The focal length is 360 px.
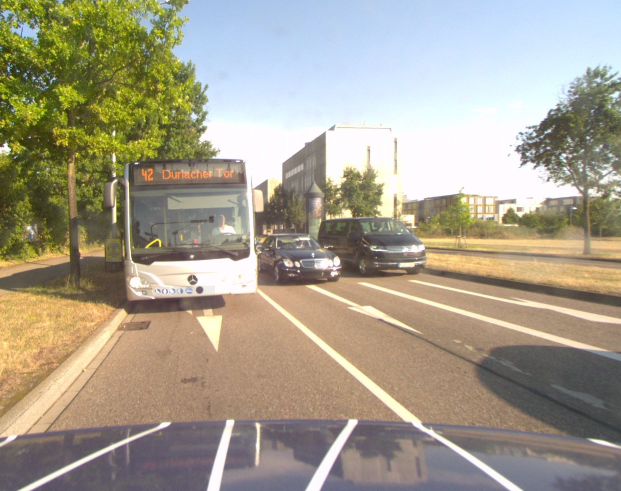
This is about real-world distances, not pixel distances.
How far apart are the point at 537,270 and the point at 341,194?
39967 millimetres

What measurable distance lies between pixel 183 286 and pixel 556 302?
24.3ft

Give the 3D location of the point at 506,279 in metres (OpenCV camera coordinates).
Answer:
(4.78, 0.85, 10.73)

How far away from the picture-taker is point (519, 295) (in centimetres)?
930

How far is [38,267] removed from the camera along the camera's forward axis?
1290cm

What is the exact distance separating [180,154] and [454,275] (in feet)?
40.9

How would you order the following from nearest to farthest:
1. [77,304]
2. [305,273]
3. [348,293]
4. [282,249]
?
1. [77,304]
2. [348,293]
3. [305,273]
4. [282,249]

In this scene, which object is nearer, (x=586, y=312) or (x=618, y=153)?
(x=586, y=312)

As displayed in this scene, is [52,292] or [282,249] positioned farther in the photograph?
[282,249]

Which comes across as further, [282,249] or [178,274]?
[282,249]

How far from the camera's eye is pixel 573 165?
28154 mm

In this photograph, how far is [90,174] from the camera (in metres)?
13.3

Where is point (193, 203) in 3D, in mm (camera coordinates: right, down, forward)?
(-2276, -796, 6585)

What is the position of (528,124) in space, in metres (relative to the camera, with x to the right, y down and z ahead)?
(14.26, -8.34, 28.83)

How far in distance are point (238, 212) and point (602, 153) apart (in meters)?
22.9

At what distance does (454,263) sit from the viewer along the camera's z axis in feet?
49.9

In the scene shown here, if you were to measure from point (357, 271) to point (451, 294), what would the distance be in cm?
348

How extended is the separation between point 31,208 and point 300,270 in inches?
557

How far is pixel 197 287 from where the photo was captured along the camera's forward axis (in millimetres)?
6315

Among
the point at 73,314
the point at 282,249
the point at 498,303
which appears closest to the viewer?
the point at 73,314

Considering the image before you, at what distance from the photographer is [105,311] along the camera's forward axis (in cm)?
640

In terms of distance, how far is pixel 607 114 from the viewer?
905 inches

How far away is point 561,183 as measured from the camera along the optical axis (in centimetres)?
2886
